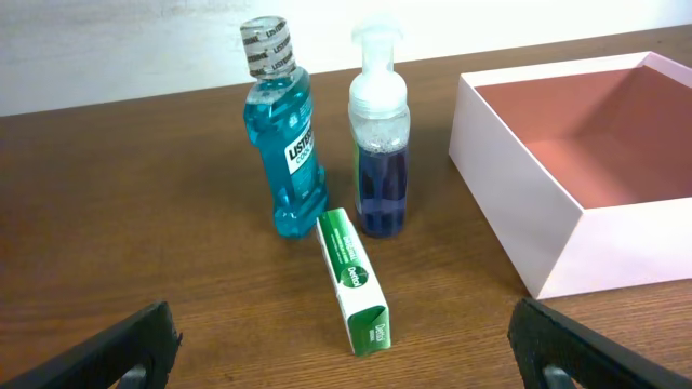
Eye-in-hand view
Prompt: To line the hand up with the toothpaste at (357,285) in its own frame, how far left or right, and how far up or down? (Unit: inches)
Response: right 0.2 in / down 2.7 in

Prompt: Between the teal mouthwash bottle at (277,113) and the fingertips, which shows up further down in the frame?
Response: the fingertips

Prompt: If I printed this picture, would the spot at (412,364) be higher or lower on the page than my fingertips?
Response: lower

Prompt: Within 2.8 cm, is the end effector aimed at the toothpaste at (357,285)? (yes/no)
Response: no

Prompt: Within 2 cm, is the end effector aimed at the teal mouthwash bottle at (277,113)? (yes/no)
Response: no

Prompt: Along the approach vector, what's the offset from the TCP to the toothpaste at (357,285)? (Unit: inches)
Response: ~3.8 in

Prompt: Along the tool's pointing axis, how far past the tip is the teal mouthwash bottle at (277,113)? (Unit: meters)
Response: ~0.167 m

